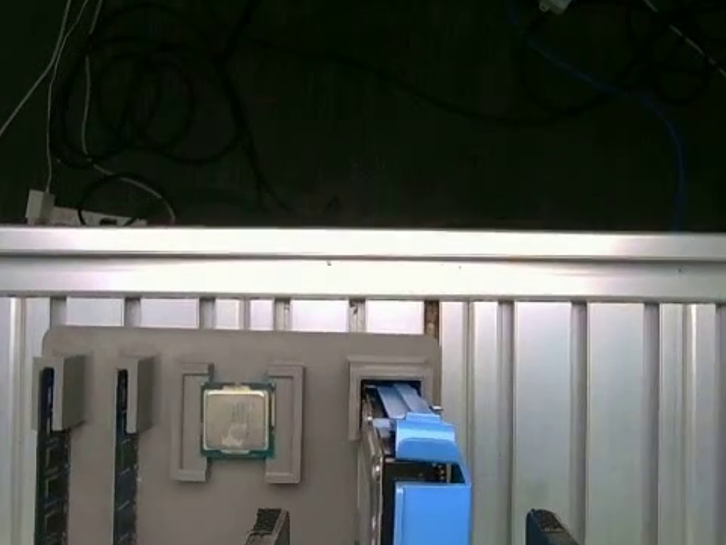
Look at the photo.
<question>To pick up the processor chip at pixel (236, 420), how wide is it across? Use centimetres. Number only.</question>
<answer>3.5</answer>
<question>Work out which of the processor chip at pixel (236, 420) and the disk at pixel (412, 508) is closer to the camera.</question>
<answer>disk</answer>
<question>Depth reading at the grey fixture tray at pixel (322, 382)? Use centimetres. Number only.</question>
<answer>30.9</answer>
